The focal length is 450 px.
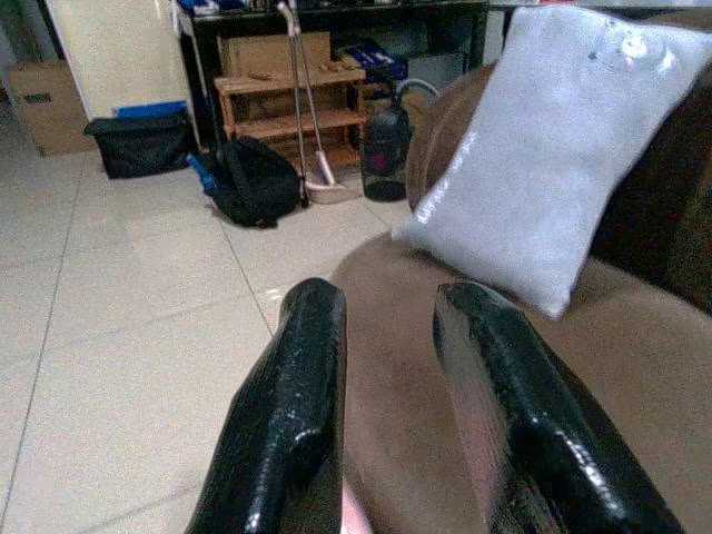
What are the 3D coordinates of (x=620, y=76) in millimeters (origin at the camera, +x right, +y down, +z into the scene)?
(317, -227, 544)

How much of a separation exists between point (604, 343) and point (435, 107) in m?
0.465

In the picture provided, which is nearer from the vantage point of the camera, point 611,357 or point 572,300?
point 611,357

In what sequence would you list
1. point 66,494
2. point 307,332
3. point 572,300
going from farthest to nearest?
point 66,494
point 572,300
point 307,332

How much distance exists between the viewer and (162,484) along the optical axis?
84.7 cm

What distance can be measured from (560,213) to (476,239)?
0.340 ft

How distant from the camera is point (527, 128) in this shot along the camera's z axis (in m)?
0.576

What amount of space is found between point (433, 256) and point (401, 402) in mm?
256

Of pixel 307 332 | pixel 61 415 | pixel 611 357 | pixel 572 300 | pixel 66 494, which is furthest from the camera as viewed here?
pixel 61 415

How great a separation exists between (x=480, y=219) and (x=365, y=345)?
0.218 meters

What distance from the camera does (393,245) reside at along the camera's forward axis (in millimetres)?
757

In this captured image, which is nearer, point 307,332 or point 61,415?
point 307,332

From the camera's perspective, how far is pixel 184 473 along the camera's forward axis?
86.4 centimetres

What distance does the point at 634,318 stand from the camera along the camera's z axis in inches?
22.17

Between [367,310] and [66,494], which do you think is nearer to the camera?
[367,310]

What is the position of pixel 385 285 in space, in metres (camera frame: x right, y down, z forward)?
(0.040, 0.031, 0.645)

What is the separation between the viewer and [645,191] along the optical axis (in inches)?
25.14

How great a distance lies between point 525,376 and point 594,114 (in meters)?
0.587

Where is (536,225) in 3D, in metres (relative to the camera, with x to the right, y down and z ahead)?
(0.219, -0.047, 0.552)

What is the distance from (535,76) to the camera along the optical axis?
59.3 centimetres

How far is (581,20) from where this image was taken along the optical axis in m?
0.581

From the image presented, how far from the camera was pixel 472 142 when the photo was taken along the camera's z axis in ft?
2.084

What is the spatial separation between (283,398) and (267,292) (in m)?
1.288
